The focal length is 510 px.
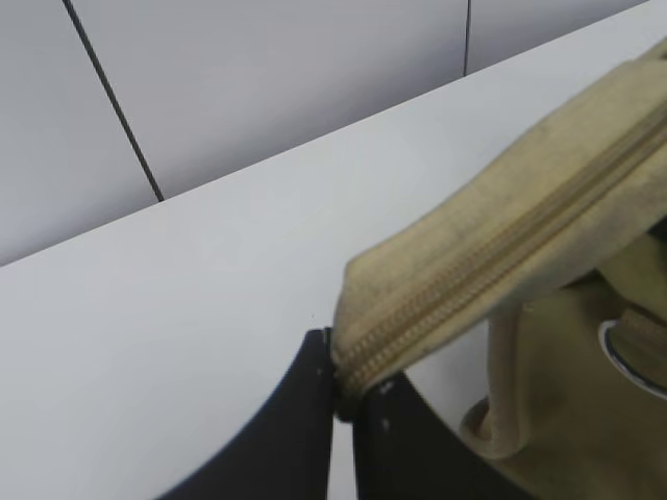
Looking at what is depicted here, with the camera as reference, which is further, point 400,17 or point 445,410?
point 400,17

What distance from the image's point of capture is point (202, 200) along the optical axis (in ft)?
1.605

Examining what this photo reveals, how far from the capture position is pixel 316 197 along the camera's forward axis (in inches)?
18.87

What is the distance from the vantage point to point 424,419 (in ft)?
0.267

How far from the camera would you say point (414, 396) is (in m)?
0.088

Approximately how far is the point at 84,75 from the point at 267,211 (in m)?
0.185

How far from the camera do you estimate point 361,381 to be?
0.308ft

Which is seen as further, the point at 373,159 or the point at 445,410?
the point at 373,159

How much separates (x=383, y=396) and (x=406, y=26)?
1.772 ft

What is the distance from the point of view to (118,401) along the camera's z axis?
1.141 ft

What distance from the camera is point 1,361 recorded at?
1.235 ft

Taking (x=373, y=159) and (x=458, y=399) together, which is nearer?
(x=458, y=399)

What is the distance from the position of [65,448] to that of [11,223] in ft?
0.748

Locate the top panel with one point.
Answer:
[500,251]

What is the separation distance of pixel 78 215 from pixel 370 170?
28.2cm

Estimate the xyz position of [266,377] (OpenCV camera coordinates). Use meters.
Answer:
(-0.048, 0.097, 0.351)

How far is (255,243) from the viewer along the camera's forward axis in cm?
44.2

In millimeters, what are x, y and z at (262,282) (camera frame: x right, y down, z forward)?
(-60, 38, 411)
